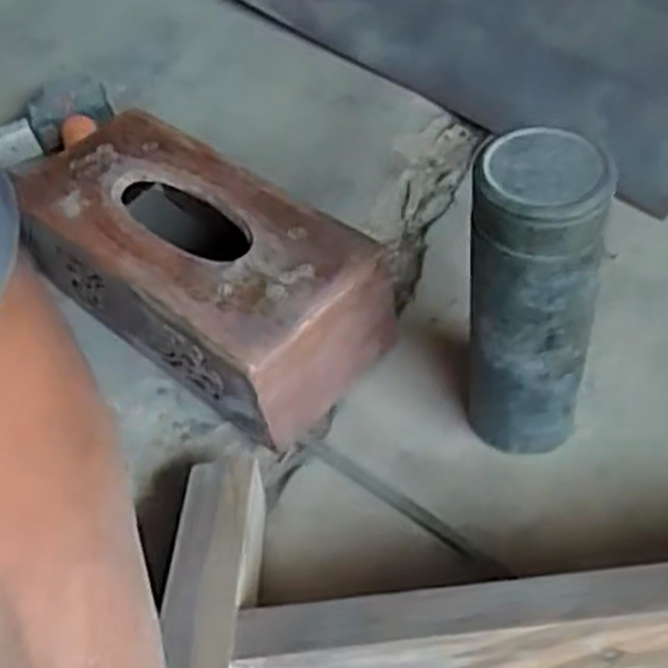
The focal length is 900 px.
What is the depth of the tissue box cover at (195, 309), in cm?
64.3
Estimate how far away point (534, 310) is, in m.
0.484
